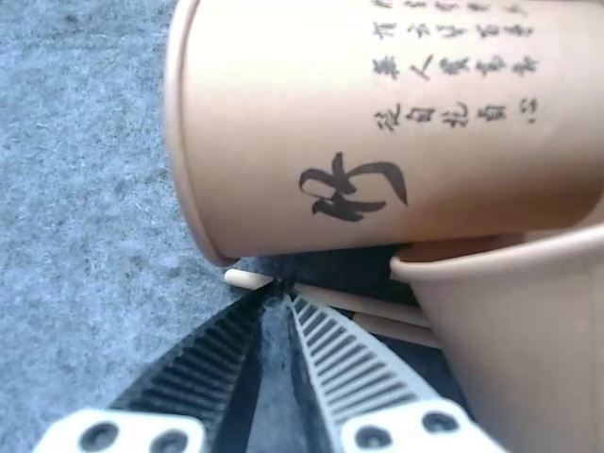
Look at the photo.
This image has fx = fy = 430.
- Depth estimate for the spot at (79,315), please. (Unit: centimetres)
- 15.0 cm.
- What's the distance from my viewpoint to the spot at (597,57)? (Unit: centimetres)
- 7.7 cm.
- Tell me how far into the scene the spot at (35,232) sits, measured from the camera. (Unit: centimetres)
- 16.1 cm.
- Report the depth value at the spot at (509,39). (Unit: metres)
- 0.079 m.
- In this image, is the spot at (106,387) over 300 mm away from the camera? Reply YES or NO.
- NO.
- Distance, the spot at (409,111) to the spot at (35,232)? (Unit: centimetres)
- 14.7 cm.
